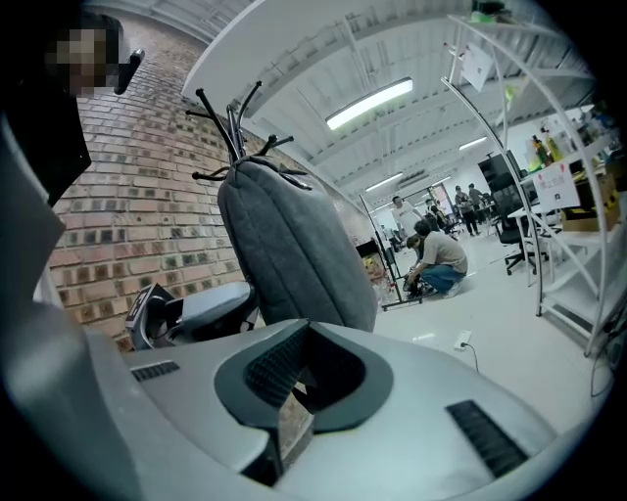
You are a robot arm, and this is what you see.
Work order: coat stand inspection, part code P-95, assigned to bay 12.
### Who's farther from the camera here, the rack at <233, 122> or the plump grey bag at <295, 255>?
rack

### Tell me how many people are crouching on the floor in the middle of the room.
There is one person crouching there.

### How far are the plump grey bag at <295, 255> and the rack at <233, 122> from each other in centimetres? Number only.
56.3

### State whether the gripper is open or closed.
I can't tell for certain, because the gripper's fingertips aren't clearly visible in this view.

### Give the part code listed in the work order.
P-95

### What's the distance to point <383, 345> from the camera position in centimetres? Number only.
6.9

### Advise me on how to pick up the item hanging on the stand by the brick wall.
Grip it by its top handle and lift it clear of the hooks before moving it away.

